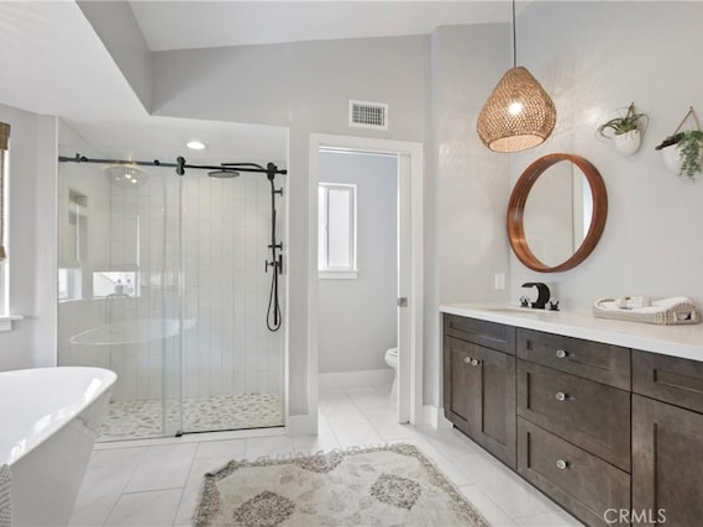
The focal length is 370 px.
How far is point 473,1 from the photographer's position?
8.28ft

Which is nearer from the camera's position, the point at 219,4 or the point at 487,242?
the point at 219,4

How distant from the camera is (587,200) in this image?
7.42 ft

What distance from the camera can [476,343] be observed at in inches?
93.5

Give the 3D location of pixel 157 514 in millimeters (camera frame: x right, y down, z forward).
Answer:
(-906, 1169, 1697)

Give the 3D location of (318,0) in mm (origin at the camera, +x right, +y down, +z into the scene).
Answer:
(-206, -1597, 2248)

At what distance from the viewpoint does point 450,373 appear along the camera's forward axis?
8.74ft

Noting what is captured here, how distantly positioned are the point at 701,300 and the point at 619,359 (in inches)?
24.2

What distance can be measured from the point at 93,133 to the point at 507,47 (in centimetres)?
315

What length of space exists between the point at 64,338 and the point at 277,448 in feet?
5.30

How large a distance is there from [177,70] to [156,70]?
0.13 m

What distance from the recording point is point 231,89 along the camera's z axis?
2528 mm

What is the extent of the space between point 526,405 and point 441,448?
2.36 ft

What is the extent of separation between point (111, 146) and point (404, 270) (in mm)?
2398

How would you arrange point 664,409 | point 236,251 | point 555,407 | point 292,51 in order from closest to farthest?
point 664,409, point 555,407, point 292,51, point 236,251

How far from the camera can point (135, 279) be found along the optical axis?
271 centimetres

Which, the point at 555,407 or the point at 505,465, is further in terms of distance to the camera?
the point at 505,465

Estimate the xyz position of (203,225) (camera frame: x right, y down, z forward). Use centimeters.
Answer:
(-122, -31, 300)

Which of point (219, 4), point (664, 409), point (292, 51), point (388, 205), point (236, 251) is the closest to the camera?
point (664, 409)

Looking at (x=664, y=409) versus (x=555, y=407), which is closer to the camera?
(x=664, y=409)

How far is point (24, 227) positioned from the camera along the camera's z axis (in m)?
2.31

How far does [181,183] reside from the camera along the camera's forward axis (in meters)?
2.82

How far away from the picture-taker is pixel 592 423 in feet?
5.25
